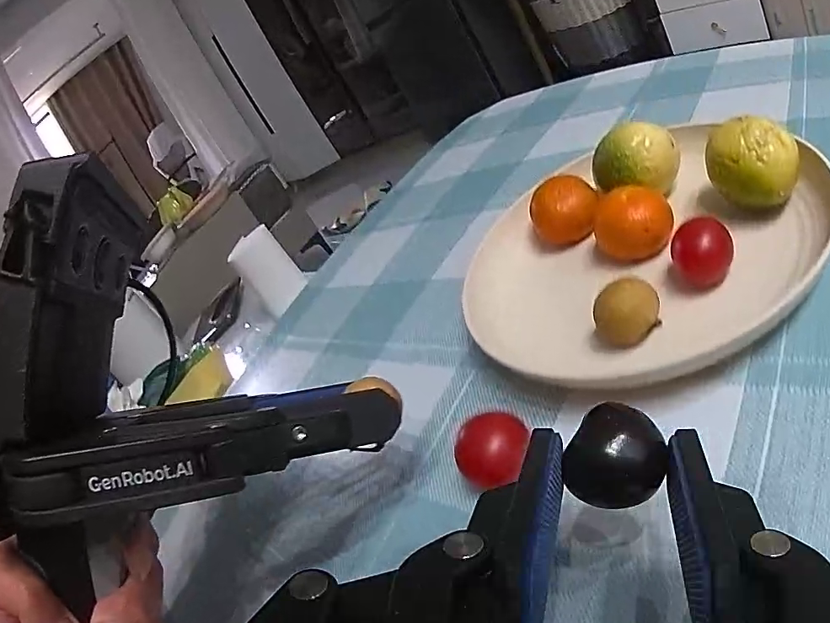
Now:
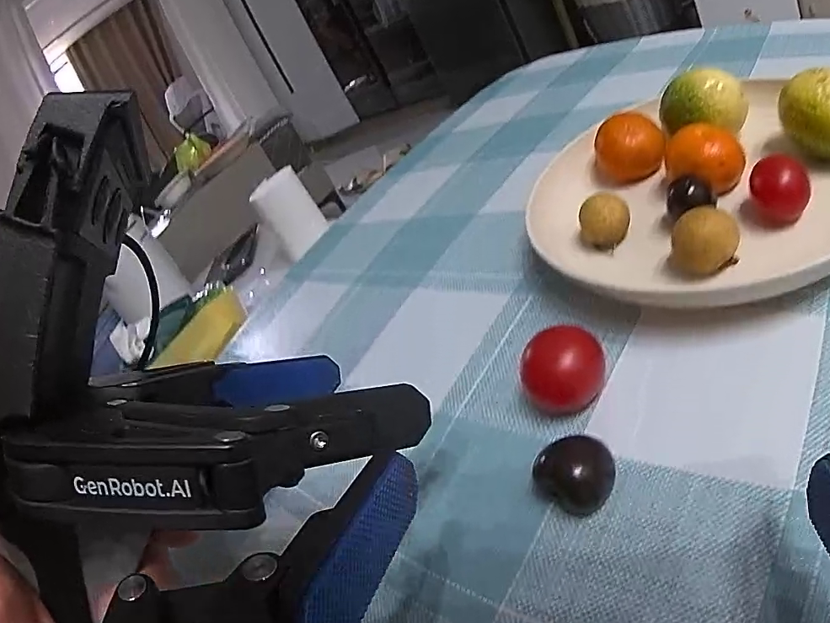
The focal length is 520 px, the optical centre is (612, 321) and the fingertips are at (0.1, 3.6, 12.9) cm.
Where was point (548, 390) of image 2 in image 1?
[478, 472]
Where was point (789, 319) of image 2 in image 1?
[707, 391]
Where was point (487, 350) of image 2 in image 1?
[436, 424]
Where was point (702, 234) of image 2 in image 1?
[622, 309]
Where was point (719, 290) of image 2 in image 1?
[636, 371]
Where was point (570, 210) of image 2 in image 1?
[506, 282]
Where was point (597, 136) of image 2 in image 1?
[531, 201]
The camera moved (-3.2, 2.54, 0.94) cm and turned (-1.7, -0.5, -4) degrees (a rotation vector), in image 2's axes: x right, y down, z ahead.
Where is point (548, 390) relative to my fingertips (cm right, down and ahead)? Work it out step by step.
Match in image 1: (478, 472)
Lens distortion: too large to triangulate
Estimated depth ≈ 18.7 cm
Right of the camera = (x - centre x) · depth / focal length = (548 - 612) · 18.7 / 520 = -2.3 cm
Down from the camera = (y - centre y) · depth / focal length = (390 - 321) · 18.7 / 520 = 2.5 cm
Offset = (right, down, depth) - fingertips = (-2.3, 2.5, 18.7) - (0.1, 3.6, 12.9) = (-2.4, -1.1, 5.8) cm
Between the fingers? no
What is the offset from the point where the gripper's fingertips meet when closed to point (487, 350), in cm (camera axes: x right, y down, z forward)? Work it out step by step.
Match in image 1: (436, 424)
Lens distortion: too large to triangulate
Estimated depth ≈ 24.2 cm
Right of the camera ≈ -6.0 cm
Down from the camera ≈ 1.3 cm
Offset = (right, down, depth) - fingertips = (-6.0, 1.3, 24.2) - (0.1, 3.6, 12.9) = (-6.1, -2.3, 11.3) cm
Between the fingers? no
